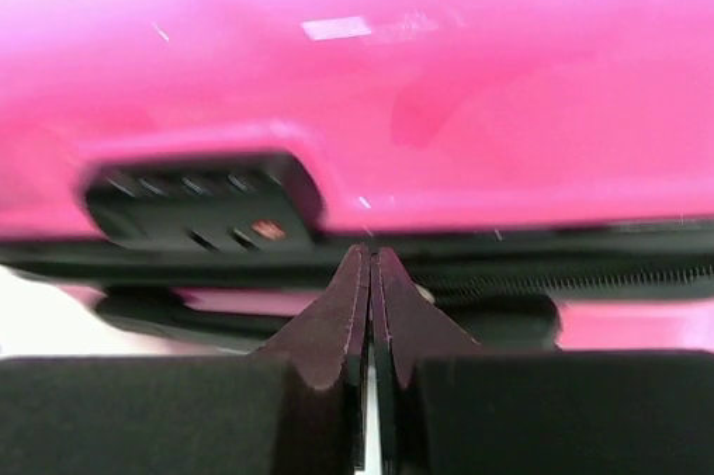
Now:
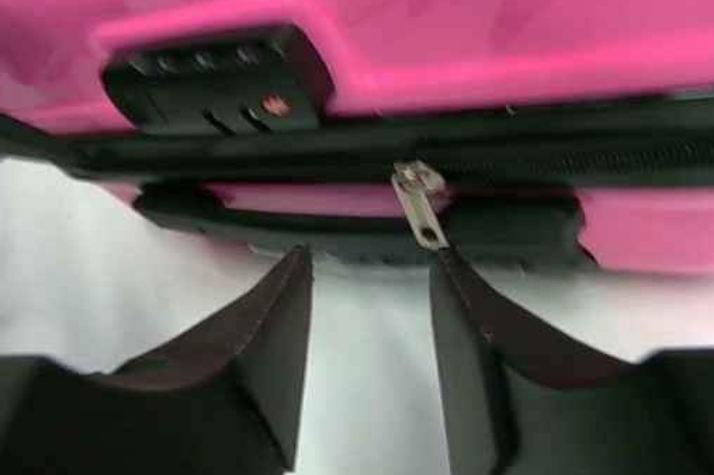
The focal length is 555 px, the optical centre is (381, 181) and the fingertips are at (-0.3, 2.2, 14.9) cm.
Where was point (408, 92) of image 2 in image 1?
[397, 213]
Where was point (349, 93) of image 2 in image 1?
[338, 212]
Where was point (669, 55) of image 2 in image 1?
[639, 193]
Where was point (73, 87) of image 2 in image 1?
[40, 197]
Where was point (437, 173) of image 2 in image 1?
[424, 288]
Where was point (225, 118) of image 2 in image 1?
[209, 236]
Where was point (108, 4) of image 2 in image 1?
[92, 124]
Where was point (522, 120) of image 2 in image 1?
[507, 242]
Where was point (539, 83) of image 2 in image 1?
[525, 211]
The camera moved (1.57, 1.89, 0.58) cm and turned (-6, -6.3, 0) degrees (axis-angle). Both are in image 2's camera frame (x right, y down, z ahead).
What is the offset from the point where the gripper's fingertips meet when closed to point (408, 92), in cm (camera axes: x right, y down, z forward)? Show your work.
In image 1: (397, 213)
Lens distortion: small
With the camera's turn undone = (397, 213) rotated by (6, 6.3, 0) degrees = (459, 155)
Shift in y = 155 - 92 = 63 px
Pixels from centre = 155 - 181 = -26 px
Depth = (focal length * move down - pixels from centre * move ahead) / shift = (555 * 1.89 - (-26) * 0.58) / 63 = (1048.95 - (-15.08)) / 63 = 1064.03 / 63 = 16.9 cm
Right of the camera = (x - centre x) * depth / focal length = (408 - 381) * 16.9 / 555 = 0.8 cm
Down from the camera = (y - centre y) * depth / focal length = (92 - 181) * 16.9 / 555 = -2.7 cm
From the fingertips = (right, down, depth) - fingertips = (0.8, -2.7, 16.9) - (-0.3, 2.2, 14.9) = (1.1, -4.9, 2.0) cm
Between the fingers? no
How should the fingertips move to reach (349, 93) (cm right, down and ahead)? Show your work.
In image 1: (338, 212)
Lens distortion: small
With the camera's turn undone = (338, 212) rotated by (6, 6.3, 0) degrees = (399, 154)
Shift in y = 154 - 93 = 61 px
Pixels from centre = 154 - 181 = -27 px
Depth = (focal length * move down - pixels from centre * move ahead) / shift = (555 * 1.89 - (-27) * 0.58) / 61 = (1048.95 - (-15.66)) / 61 = 1064.61 / 61 = 17.5 cm
Right of the camera = (x - centre x) * depth / focal length = (349 - 381) * 17.5 / 555 = -1.0 cm
Down from the camera = (y - centre y) * depth / focal length = (93 - 181) * 17.5 / 555 = -2.8 cm
From the fingertips = (right, down, depth) - fingertips = (-1.0, -2.8, 17.5) - (-0.3, 2.2, 14.9) = (-0.7, -5.0, 2.6) cm
Between the fingers? no
